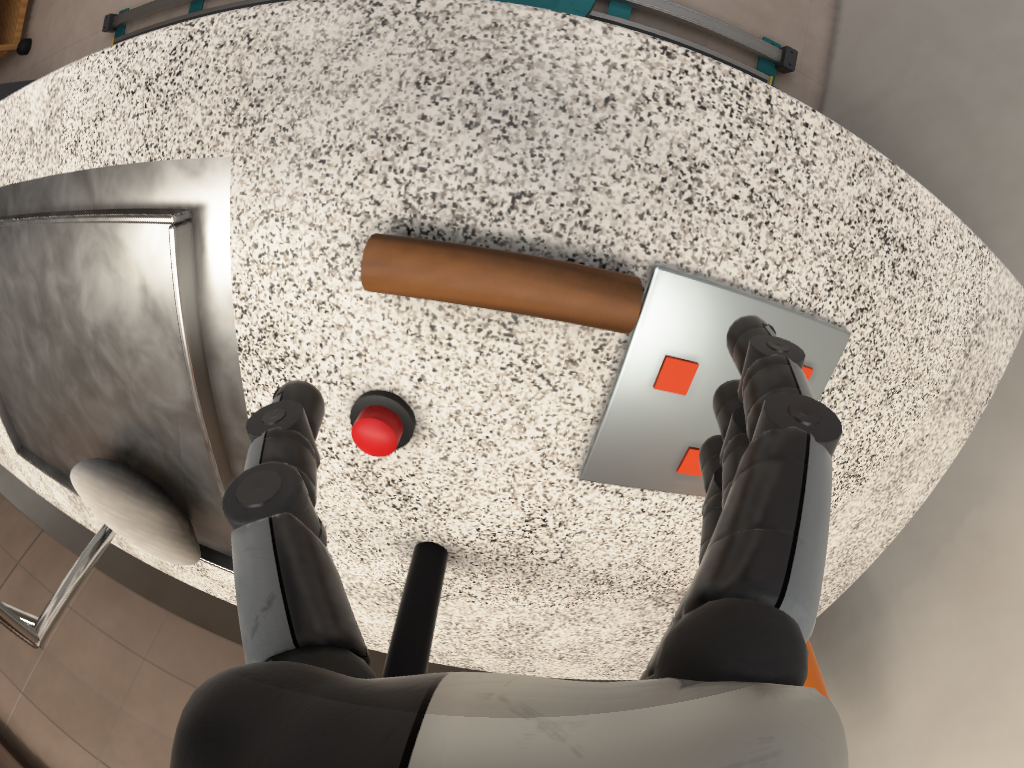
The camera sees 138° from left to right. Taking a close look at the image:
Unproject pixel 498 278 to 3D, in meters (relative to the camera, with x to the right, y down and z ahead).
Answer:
(-0.007, -0.057, 0.226)

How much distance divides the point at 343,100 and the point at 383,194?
68 mm

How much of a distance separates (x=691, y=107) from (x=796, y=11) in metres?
1.241

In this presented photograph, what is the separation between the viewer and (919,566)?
0.442 meters

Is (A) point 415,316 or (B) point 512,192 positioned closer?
(B) point 512,192

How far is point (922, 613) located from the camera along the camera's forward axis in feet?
1.303

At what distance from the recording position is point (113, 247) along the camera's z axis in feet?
0.813

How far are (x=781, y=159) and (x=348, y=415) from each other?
1.197 feet

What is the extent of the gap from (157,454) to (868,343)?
72.7 centimetres

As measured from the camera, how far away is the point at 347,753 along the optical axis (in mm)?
23

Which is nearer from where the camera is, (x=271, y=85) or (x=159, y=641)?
(x=271, y=85)

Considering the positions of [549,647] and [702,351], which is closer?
[702,351]

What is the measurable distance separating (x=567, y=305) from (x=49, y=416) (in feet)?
2.470

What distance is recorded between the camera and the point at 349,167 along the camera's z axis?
0.744 ft

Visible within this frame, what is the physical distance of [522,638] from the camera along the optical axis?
1.631ft

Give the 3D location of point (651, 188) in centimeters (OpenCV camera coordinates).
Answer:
(8.4, -11.7, 22.7)

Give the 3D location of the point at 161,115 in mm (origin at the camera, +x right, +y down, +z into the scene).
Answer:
(-264, -203, 196)

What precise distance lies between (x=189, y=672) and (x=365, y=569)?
0.723 m

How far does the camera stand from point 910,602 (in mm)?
433

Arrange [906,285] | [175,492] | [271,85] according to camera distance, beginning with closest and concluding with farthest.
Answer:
1. [271,85]
2. [906,285]
3. [175,492]

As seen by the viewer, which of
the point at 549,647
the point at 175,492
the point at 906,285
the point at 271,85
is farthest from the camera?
the point at 549,647

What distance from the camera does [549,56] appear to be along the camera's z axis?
0.190 m

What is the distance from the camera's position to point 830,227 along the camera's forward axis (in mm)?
224
